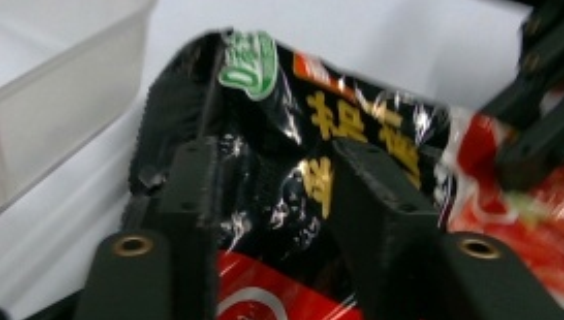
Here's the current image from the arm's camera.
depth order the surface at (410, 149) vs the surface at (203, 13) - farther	The surface at (203, 13).
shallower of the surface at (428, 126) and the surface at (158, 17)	The surface at (428, 126).
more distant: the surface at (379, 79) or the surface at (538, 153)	The surface at (379, 79).
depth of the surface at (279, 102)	5.5 inches.
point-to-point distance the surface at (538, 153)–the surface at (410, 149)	1.9 inches.
